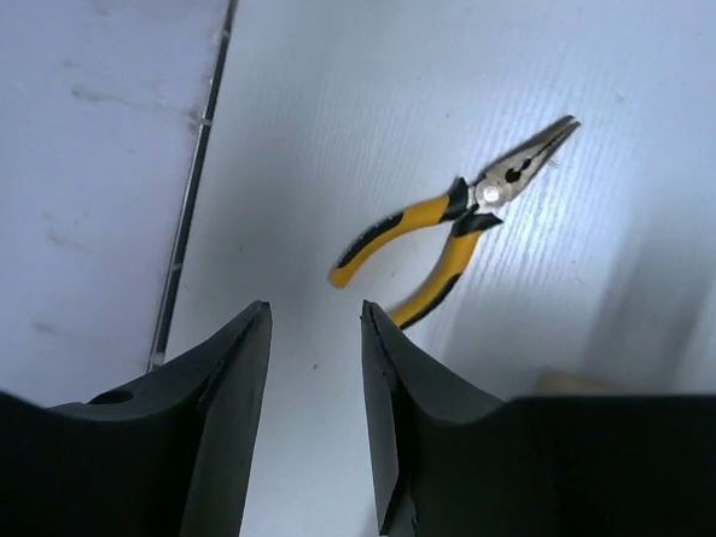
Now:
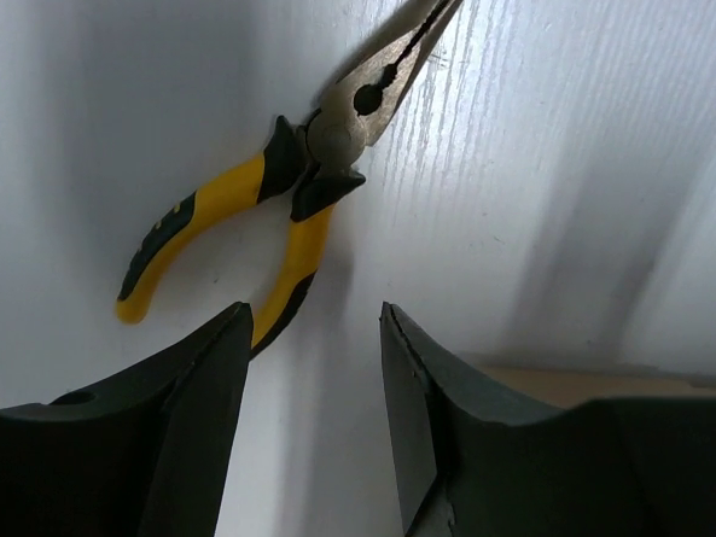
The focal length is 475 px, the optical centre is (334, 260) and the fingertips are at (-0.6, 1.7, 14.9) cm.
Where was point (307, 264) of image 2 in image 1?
[458, 266]
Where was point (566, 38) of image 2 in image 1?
[630, 162]
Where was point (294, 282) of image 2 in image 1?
[447, 277]
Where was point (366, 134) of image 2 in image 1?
[509, 193]
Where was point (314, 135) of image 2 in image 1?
[479, 189]
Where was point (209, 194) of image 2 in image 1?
[411, 213]
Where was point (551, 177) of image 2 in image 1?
[619, 244]
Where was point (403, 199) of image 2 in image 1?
[522, 243]
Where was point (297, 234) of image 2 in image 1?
[456, 246]
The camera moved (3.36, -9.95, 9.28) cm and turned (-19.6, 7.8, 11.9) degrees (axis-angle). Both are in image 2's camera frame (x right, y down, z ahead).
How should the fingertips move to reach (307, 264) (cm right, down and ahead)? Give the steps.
Same point in image 1: (458, 266)
Lens distortion: small
With the camera's turn undone = (458, 266) rotated by (19.6, -7.8, -11.9) degrees = (378, 80)
Disparity in y = 80 − 264 = -184 px
Pixels from centre = 80 − 260 = -180 px
Depth = (focal length × move down − pixels from centre × move ahead) ÷ disparity = (475 × (-9.95) − (-180) × 9.28) ÷ (-184) = (-4726.25 − (-1670.4)) ÷ (-184) = -3055.85 ÷ (-184) = 16.6 cm
Right of the camera = (x − centre x) × depth ÷ focal length = (307 − 334) × 16.6 ÷ 475 = -0.9 cm
Down from the camera = (y − centre y) × depth ÷ focal length = (264 − 260) × 16.6 ÷ 475 = 0.1 cm
Offset = (right, down, depth) − fingertips = (-0.9, 0.1, 16.6) − (-0.6, 1.7, 14.9) = (-0.3, -1.6, 1.7) cm
Between the fingers? no
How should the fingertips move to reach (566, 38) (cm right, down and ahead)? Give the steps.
Same point in image 1: (630, 162)
Lens distortion: small
With the camera's turn undone = (630, 162) rotated by (19.6, -7.8, -11.9) degrees = (540, -74)
Disparity in y = -74 − 38 = -112 px
Pixels from centre = -74 − 260 = -334 px
Depth = (focal length × move down − pixels from centre × move ahead) ÷ disparity = (475 × (-9.95) − (-334) × 9.28) ÷ (-112) = (-4726.25 − (-3099.52)) ÷ (-112) = -1626.73 ÷ (-112) = 14.5 cm
Right of the camera = (x − centre x) × depth ÷ focal length = (566 − 334) × 14.5 ÷ 475 = 7.1 cm
Down from the camera = (y − centre y) × depth ÷ focal length = (38 − 260) × 14.5 ÷ 475 = -6.8 cm
Offset = (right, down, depth) − fingertips = (7.1, -6.8, 14.5) − (-0.6, 1.7, 14.9) = (7.7, -8.5, -0.4) cm
Between the fingers? no
